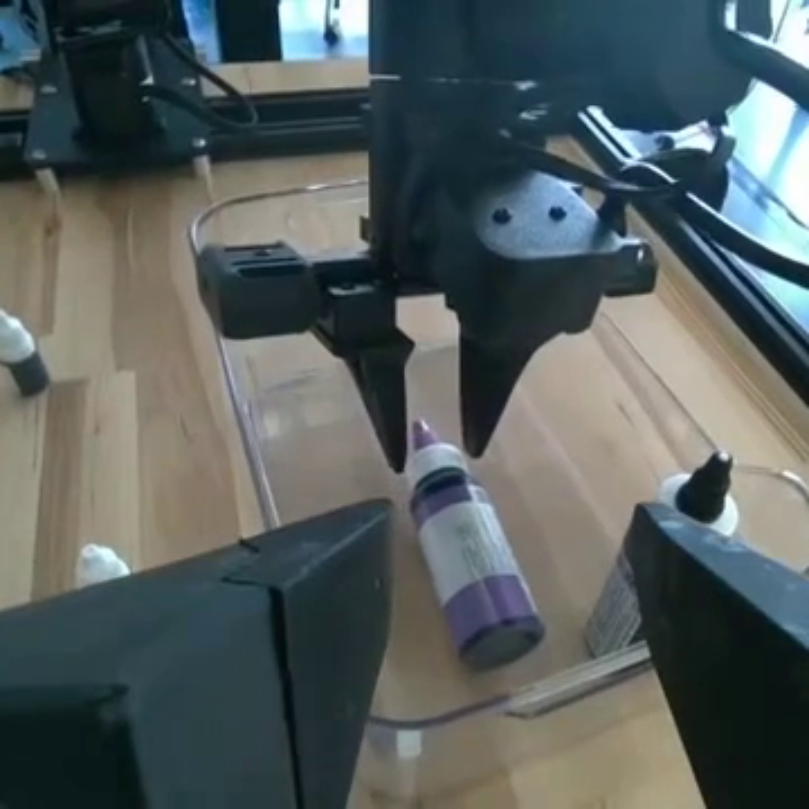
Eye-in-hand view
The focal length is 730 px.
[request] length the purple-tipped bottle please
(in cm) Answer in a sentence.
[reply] In real life, the purple-tipped bottle is about 11.5 cm long.
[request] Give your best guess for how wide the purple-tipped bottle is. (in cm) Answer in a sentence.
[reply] The physical width of the purple-tipped bottle comes out to 3.2 cm.
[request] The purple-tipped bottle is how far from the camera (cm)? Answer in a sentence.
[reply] In camera coordinates, the purple-tipped bottle has a depth of 26.7 cm.
